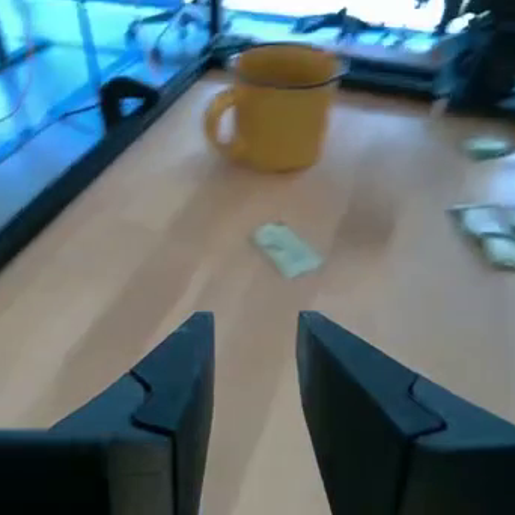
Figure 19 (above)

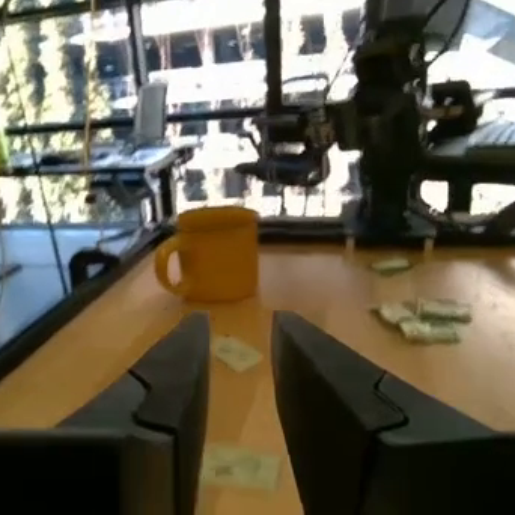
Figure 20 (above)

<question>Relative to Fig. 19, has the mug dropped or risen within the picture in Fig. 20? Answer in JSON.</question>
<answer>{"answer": "dropped"}</answer>
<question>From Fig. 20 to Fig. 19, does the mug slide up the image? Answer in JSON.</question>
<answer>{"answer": "yes"}</answer>
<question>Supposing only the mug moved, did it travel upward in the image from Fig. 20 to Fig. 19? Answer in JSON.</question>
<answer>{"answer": "yes"}</answer>
